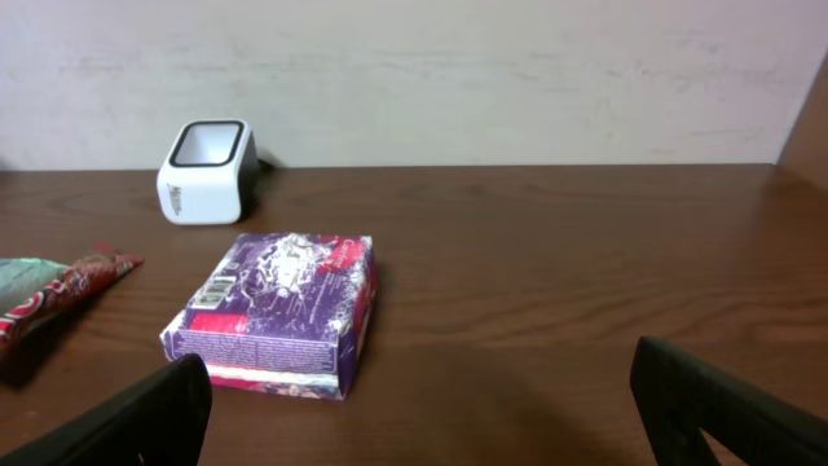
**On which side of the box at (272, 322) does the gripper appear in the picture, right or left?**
right

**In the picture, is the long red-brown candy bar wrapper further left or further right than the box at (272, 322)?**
left

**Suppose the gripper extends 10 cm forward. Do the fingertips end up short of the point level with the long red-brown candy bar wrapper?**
yep

